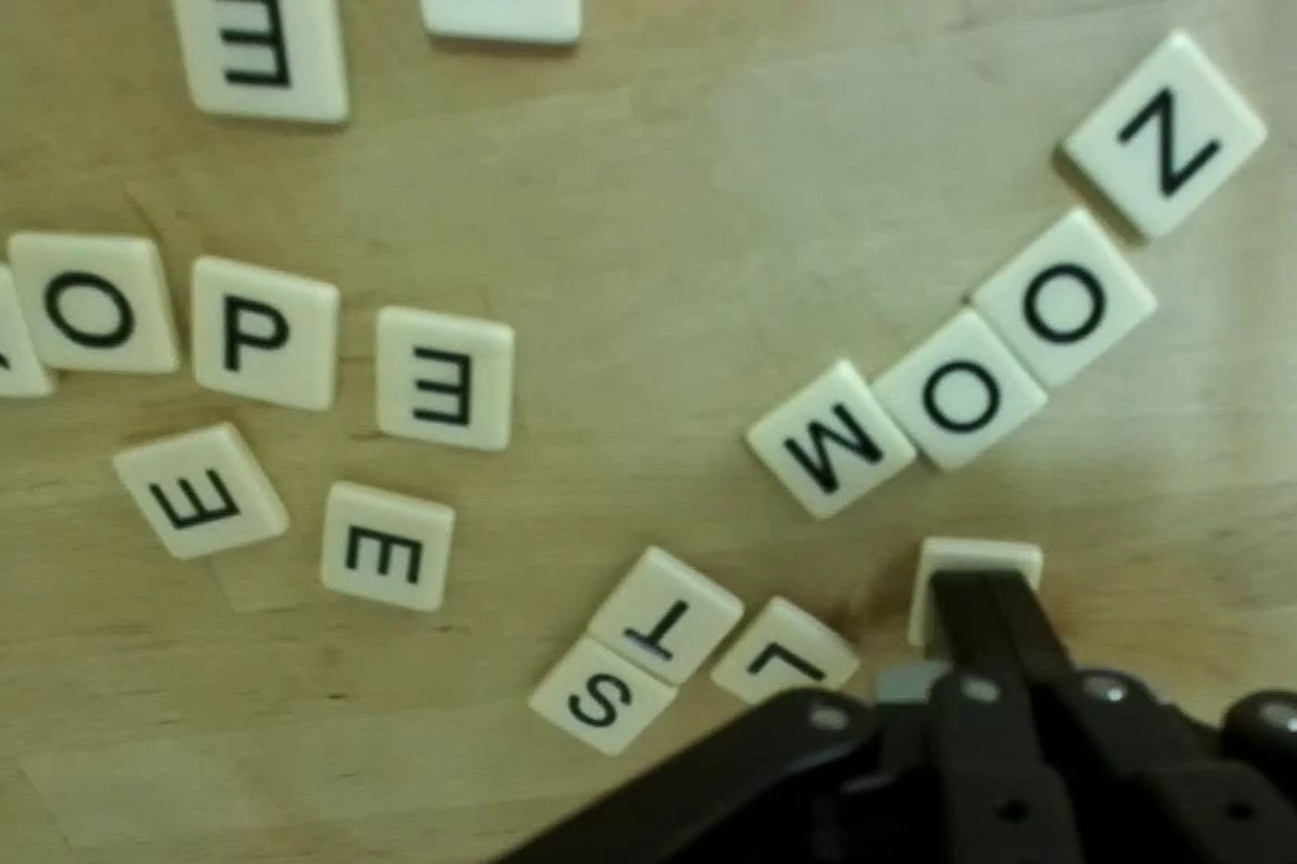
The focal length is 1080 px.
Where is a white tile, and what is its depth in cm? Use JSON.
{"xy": [1172, 134], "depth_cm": 13.7}
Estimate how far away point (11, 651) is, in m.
0.181
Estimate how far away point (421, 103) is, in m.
0.138
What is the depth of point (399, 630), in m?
0.178
